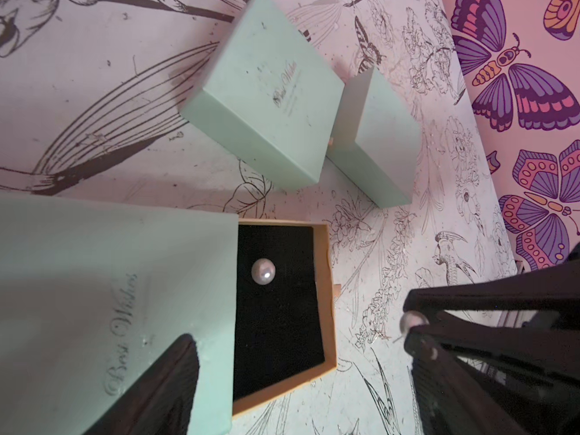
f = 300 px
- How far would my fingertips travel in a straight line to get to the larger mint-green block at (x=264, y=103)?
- 0.131 metres.
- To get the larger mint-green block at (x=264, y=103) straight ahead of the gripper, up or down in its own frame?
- Up.
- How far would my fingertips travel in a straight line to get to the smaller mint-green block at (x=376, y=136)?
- 0.194 metres.
